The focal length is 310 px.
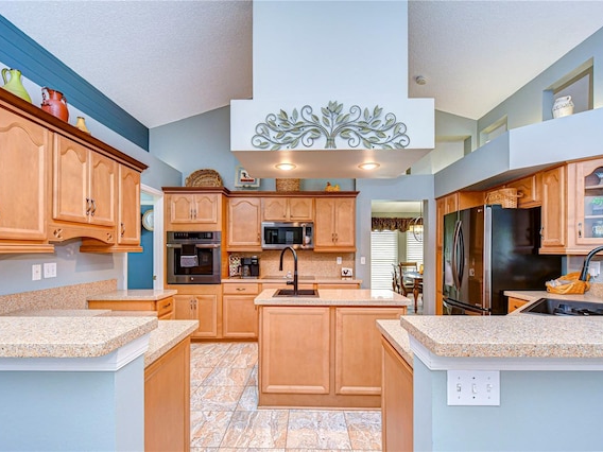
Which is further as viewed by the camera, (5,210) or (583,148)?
(583,148)

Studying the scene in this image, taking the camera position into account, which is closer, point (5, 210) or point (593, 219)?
point (5, 210)

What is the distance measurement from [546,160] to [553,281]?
1111 mm

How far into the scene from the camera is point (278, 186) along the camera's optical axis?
4771 mm

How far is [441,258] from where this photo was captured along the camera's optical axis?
483 cm

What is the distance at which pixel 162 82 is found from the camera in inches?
147

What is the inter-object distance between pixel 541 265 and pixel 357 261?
94.3 inches

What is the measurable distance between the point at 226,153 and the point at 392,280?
5.33m

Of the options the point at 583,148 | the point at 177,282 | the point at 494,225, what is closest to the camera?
the point at 583,148

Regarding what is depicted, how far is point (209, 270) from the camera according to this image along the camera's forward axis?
436 cm

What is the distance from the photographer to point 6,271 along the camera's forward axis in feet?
6.79

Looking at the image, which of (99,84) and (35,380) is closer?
(35,380)

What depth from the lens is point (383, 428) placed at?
5.33 ft

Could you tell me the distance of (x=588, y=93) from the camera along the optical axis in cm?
336

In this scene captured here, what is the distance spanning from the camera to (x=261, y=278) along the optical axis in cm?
470

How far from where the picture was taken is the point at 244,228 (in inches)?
185

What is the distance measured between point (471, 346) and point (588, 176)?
2782 mm

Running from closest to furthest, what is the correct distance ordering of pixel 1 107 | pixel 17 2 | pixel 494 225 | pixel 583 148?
1. pixel 1 107
2. pixel 17 2
3. pixel 583 148
4. pixel 494 225

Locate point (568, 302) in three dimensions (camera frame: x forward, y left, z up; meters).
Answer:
(2.58, -2.17, -0.63)

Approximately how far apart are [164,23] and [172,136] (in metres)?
2.20

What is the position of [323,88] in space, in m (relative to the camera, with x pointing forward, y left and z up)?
(2.37, -0.16, 1.04)

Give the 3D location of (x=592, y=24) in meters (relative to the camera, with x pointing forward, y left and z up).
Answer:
(2.87, -2.62, 1.81)

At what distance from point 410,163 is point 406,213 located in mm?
5880
